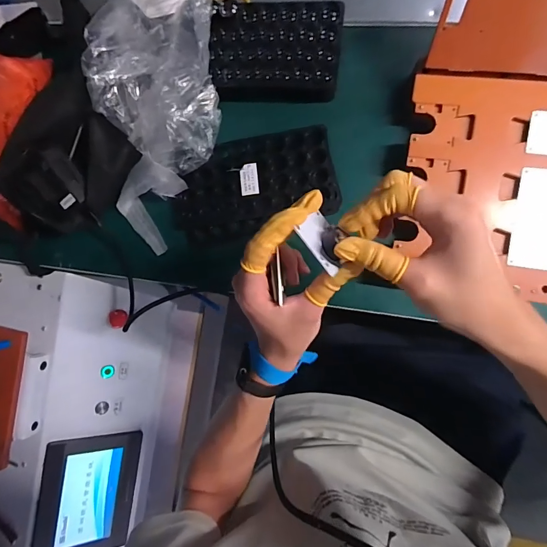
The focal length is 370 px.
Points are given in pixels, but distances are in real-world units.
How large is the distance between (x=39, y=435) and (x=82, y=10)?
577 millimetres

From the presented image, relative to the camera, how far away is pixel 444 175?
1.382ft

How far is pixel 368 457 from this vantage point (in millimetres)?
416

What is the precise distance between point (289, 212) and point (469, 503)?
38.0 centimetres

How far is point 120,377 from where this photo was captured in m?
0.577

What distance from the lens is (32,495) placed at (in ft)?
1.692

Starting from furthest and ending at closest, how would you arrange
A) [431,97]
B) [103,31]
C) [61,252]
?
[61,252] > [431,97] > [103,31]

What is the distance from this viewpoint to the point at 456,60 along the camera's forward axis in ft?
1.310

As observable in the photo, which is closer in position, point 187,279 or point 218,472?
point 218,472

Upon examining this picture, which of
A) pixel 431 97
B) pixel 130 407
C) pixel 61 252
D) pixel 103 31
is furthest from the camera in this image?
pixel 130 407

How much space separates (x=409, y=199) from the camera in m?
0.252

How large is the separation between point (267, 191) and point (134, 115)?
0.179 m

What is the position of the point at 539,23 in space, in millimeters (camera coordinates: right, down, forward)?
(247, -236, 363)

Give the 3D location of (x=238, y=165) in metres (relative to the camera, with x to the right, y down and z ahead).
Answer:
(-0.046, -0.137, 0.458)

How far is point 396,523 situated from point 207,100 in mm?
461

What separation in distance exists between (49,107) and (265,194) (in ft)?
0.930

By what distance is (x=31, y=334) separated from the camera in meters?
0.513

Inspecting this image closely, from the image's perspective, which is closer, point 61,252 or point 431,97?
point 431,97

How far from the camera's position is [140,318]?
1.960ft

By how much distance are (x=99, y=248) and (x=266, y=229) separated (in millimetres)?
316

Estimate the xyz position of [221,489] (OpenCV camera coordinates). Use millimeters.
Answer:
(-58, 232, 396)

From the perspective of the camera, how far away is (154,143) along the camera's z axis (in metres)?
0.443

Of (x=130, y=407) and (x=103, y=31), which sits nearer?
(x=103, y=31)
